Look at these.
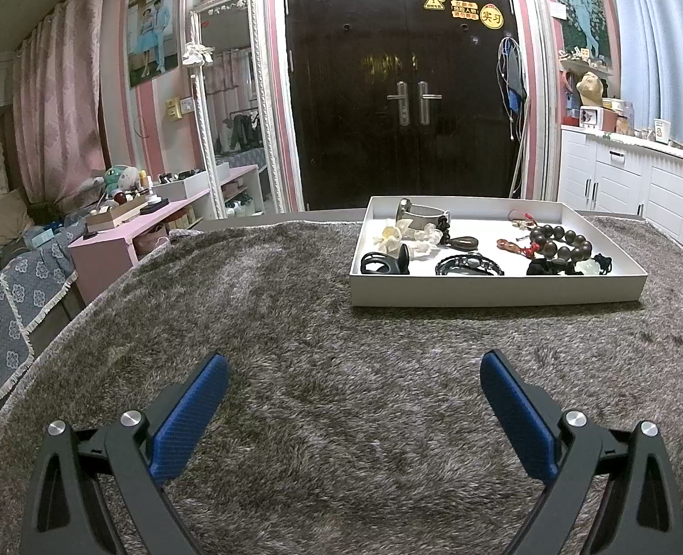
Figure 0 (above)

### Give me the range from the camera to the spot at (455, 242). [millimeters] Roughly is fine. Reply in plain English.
Seen from the camera, the spot at (455, 242) lies at a depth of 357 millimeters.

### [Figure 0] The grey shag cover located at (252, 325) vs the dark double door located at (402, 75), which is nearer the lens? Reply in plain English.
The grey shag cover located at (252, 325) and the dark double door located at (402, 75) differ in depth, and the closer of them is the grey shag cover.

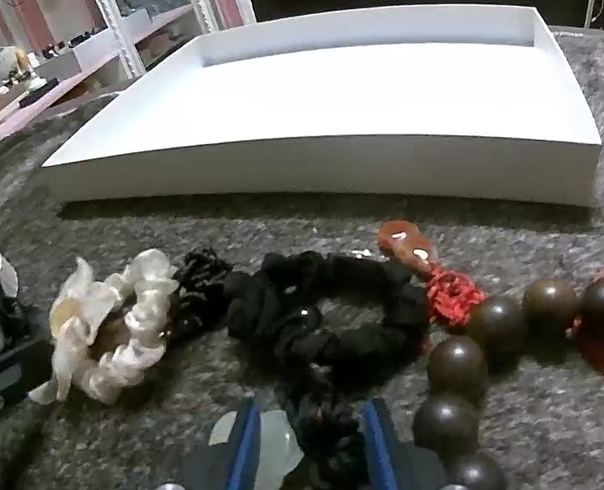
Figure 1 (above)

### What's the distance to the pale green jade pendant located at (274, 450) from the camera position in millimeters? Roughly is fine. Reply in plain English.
From where the picture was taken, the pale green jade pendant located at (274, 450) is about 113 millimeters away.

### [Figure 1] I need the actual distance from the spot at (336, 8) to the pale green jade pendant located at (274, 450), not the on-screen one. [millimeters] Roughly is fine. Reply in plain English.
distance from the spot at (336, 8) to the pale green jade pendant located at (274, 450) is roughly 1842 millimeters

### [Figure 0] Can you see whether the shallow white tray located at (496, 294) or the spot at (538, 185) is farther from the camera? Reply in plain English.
Seen from the camera, of the shallow white tray located at (496, 294) and the spot at (538, 185) the further one is the spot at (538, 185).

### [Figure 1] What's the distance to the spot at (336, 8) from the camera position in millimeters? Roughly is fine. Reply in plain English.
The range from the camera to the spot at (336, 8) is 1641 millimeters.

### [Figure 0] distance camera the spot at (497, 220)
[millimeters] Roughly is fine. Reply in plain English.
In camera coordinates, the spot at (497, 220) has a depth of 432 millimeters.

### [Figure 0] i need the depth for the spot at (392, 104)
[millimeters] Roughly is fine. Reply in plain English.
The spot at (392, 104) is at a depth of 1572 millimeters.

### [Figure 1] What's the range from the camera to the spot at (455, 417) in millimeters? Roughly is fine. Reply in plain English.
The distance from the camera to the spot at (455, 417) is 106 millimeters.

